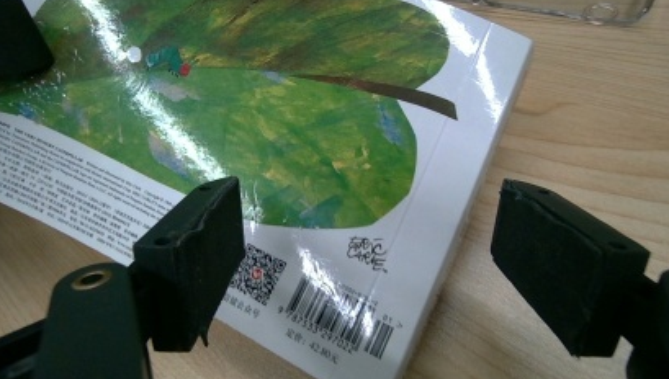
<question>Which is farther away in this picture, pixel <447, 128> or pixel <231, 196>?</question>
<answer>pixel <447, 128></answer>
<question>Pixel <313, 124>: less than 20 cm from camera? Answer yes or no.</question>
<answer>Yes</answer>
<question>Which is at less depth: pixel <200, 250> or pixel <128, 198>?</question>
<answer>pixel <200, 250></answer>
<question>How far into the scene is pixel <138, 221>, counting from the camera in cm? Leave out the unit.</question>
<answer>11</answer>
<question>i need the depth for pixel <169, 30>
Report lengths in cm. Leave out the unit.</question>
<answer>13</answer>
